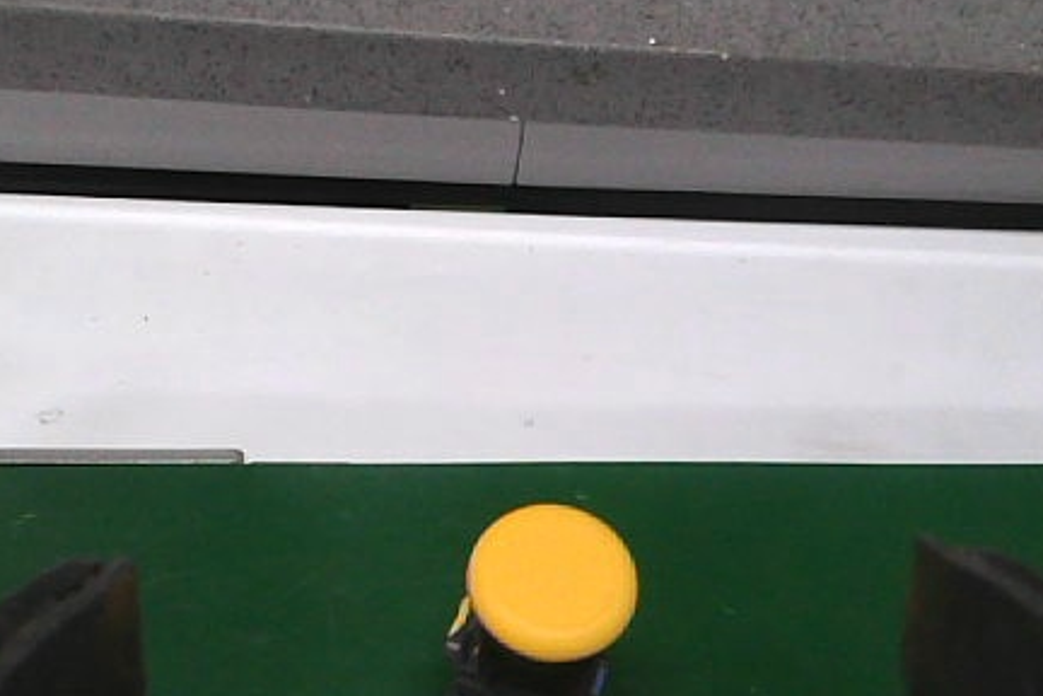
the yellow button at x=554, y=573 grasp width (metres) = 0.039
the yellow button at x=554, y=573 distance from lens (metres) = 0.270
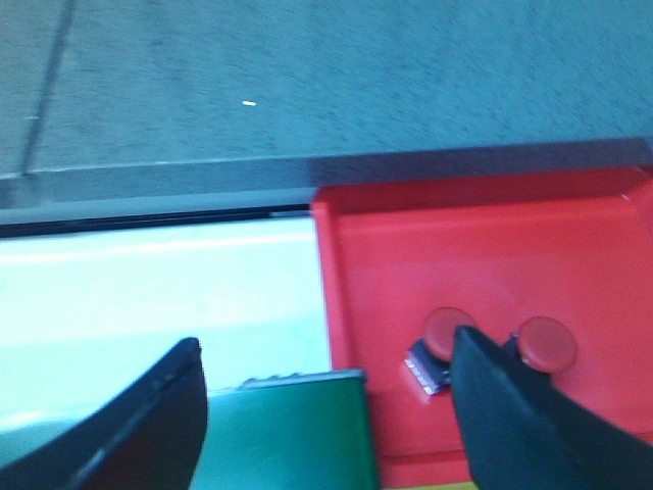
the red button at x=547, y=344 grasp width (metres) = 0.036
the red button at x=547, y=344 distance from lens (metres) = 0.327
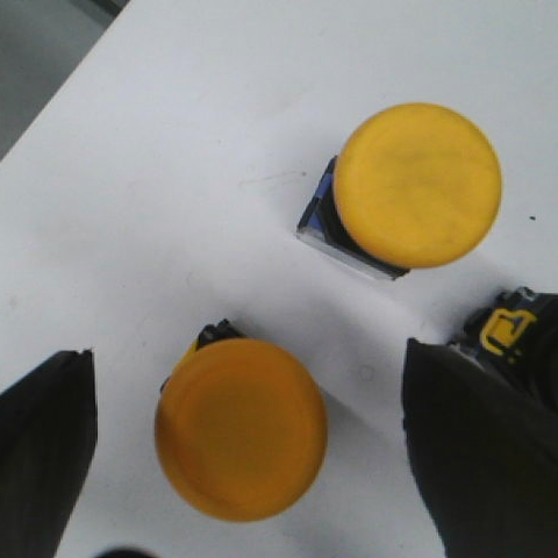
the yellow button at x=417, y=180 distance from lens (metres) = 0.131
